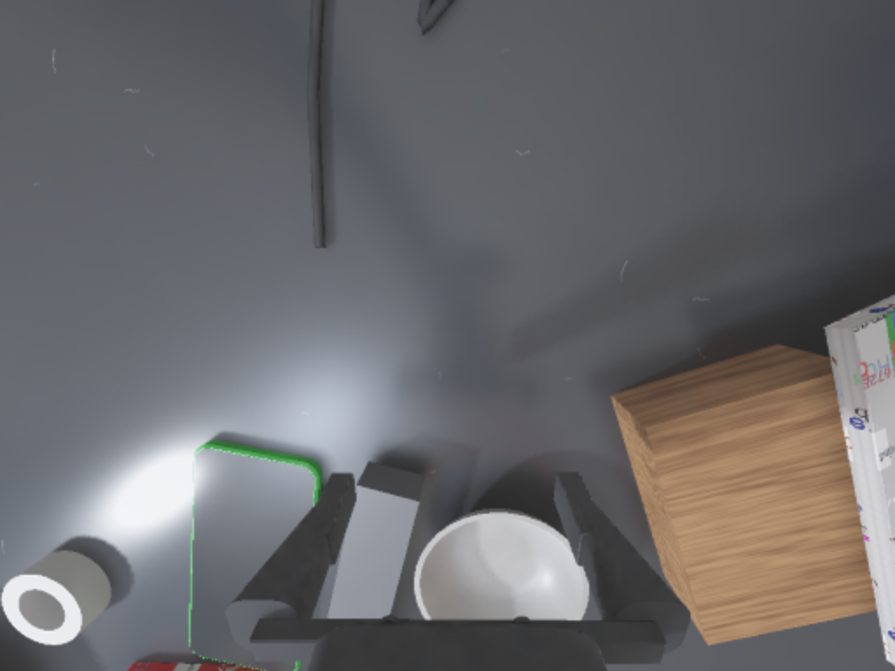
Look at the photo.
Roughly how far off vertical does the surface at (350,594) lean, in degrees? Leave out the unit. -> 90
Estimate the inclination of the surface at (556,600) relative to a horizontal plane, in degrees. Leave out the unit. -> 54
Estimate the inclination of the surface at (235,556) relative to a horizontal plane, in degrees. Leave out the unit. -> 0
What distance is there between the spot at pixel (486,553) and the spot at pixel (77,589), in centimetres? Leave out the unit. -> 26.1
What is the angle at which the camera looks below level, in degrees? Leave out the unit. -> 78
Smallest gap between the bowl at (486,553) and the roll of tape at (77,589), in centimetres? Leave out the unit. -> 21.9
